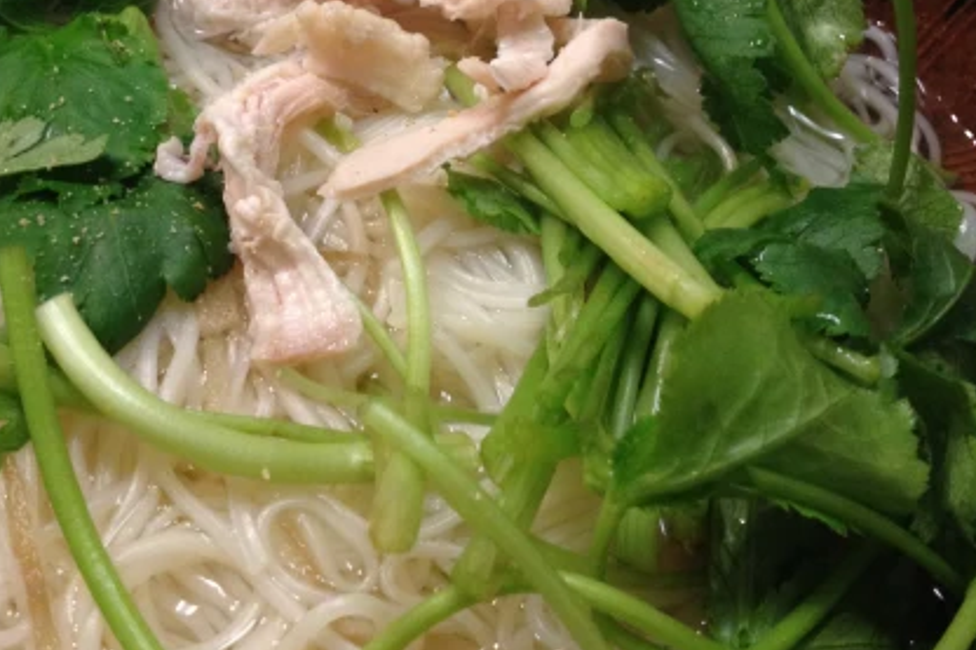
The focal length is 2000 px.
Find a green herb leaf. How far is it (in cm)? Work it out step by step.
Location: (768, 416)
Endpoints: (660, 397), (916, 444)
Size in the image = sqrt((916 - 660)^2 + (444 - 397)^2) = 260 px
Real size: about 3.5 cm
Distance from the camera = focal length * real size / size in the image = 2000 * 3.5 / 260 = 26.9 cm
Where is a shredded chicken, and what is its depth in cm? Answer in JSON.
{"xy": [371, 50], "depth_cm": 33.5}
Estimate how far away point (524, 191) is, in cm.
31.7
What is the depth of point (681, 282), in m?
0.294
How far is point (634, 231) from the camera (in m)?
0.303
